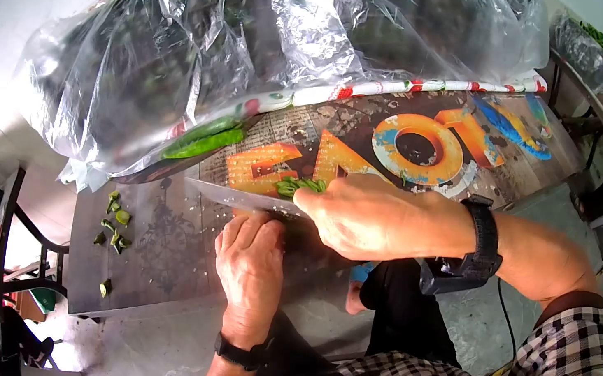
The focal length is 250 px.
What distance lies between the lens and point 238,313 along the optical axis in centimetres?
24.0

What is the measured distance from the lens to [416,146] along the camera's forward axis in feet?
1.189

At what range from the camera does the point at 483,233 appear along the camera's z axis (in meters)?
0.147

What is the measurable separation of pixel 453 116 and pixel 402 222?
34.3 cm

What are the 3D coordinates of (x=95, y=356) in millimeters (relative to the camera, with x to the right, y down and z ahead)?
(-1172, 893, 810)

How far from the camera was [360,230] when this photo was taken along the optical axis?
0.611 ft

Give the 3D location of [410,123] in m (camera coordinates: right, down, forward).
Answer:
(0.180, -0.112, 0.386)

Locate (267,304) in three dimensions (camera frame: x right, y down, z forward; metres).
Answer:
(-0.036, 0.119, 0.240)

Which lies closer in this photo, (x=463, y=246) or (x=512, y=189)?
(x=463, y=246)

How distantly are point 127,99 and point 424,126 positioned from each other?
54.6 centimetres

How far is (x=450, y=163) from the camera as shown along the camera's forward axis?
13.50 inches

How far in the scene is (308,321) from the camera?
0.892 m

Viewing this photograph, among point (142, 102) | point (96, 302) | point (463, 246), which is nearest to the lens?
point (463, 246)

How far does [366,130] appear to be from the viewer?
38.9cm

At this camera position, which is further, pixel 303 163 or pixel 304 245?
pixel 303 163

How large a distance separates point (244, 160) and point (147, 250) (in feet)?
0.672

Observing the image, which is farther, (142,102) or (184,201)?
(142,102)

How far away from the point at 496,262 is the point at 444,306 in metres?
0.940

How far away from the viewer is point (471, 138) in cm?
36.4

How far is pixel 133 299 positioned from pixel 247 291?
0.203 meters

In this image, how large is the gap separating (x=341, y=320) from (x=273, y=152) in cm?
77.9

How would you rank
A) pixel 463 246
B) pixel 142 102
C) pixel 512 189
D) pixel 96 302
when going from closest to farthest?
pixel 463 246 → pixel 96 302 → pixel 512 189 → pixel 142 102

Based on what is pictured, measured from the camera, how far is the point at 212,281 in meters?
0.291
